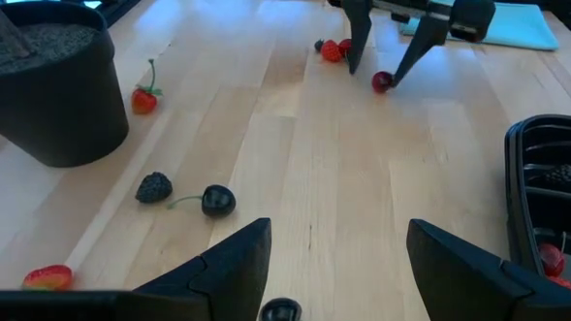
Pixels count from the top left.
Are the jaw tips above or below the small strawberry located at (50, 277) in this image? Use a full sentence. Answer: In the image, the jaw tips are above the small strawberry located at (50, 277).
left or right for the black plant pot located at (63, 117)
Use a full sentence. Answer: With the gripper as reference, the black plant pot located at (63, 117) sits to the left.
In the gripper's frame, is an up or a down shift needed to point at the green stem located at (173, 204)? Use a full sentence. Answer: In the gripper's own frame, pointing straight at the green stem located at (173, 204) requires the gripper to move down.
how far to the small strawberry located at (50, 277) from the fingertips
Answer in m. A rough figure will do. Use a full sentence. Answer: Right now, the small strawberry located at (50, 277) is 0.19 m from the gripper tips.
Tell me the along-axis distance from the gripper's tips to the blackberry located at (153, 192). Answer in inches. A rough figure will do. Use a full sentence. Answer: In the pointing direction, the distance still to close between the jaws and the blackberry located at (153, 192) is 5 in.
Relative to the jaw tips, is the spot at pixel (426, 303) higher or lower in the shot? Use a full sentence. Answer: In the shot, the spot at pixel (426, 303) appears lower than the jaw tips.
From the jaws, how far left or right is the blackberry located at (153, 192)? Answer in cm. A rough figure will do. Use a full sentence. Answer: The side offset from the fingertips to the blackberry located at (153, 192) works out to 13 cm to the left.
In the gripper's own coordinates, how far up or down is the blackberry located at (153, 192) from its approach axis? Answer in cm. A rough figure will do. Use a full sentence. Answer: The TCP, moving up or down in the gripper's frame to center on the blackberry located at (153, 192), needs to go 4 cm down.
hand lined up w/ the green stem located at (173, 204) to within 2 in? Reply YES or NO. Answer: NO
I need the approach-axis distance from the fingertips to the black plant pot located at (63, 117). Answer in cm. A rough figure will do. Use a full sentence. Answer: The forward offset of the black plant pot located at (63, 117) from the gripper's fingertips along the gripper's pointing direction is 14 cm.
